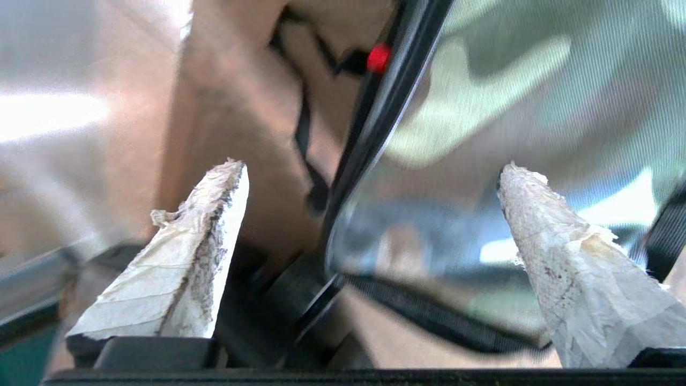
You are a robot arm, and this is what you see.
Q: What's the distance to the spot at (220, 58) from the camera position? Measure in cm. Round it.
A: About 54 centimetres
Q: What's the length of the vector from the spot at (211, 111) to the spot at (221, 99)? Measure in cm. Round it.
A: About 4 centimetres
Q: Find the distance between the spot at (211, 111) and the camera. Measure in cm. Round it.
A: About 58 centimetres
Q: Need depth of the spot at (313, 298) from the camera. Measure in cm. Round it.
A: About 41 centimetres
Q: Check whether the distance from the camera to the spot at (329, 142) exceeds 19 centimetres. (yes/no)
A: Yes
Q: Find which of the spot at (221, 99) and the spot at (98, 221) lies farther from the camera.
A: The spot at (98, 221)
